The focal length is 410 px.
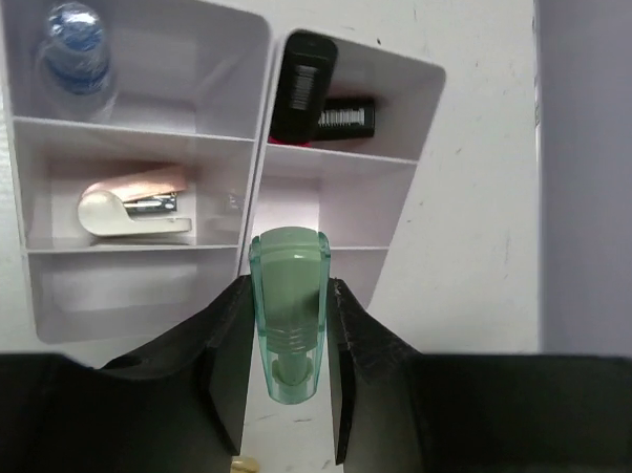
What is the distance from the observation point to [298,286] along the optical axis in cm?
13.3

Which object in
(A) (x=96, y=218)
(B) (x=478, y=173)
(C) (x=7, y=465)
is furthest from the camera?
(B) (x=478, y=173)

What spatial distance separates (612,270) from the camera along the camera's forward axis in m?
0.464

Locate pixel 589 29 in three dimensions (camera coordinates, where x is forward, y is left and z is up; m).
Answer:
(0.459, -0.301, 0.228)

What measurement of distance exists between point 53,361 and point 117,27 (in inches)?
6.82

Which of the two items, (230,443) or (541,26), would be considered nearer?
(230,443)

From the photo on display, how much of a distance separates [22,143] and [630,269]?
547 mm

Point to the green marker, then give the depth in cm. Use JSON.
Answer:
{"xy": [289, 291], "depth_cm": 13.4}

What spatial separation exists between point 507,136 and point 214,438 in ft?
1.453

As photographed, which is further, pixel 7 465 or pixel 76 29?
pixel 76 29

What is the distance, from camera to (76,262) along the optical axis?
0.827 feet

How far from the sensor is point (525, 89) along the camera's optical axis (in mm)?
447

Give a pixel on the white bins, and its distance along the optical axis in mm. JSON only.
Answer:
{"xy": [255, 195], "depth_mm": 201}

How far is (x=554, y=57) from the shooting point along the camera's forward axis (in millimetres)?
491

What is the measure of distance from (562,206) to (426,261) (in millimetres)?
231

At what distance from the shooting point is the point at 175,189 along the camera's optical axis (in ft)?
0.856

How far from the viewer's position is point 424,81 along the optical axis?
0.225 meters

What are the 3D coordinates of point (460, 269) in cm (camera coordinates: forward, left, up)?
(41.2, -14.3, -3.2)

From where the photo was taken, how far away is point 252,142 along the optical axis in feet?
0.622
